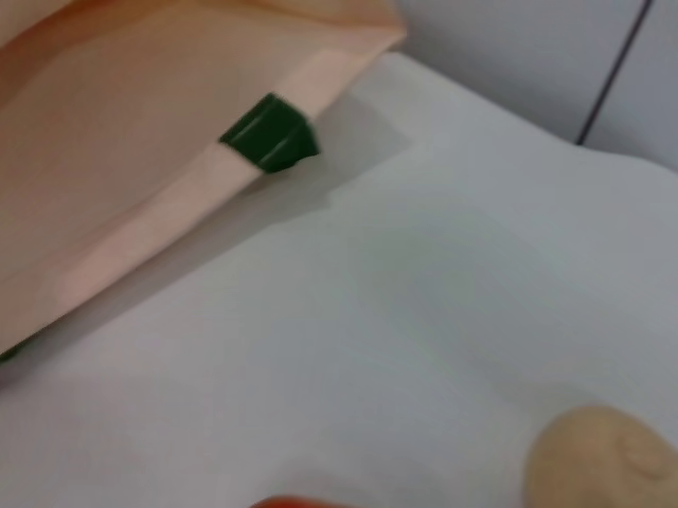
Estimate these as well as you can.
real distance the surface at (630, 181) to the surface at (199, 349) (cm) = 26.5
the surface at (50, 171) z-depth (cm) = 34.4
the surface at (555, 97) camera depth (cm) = 43.7
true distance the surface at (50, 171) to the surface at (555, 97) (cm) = 31.9
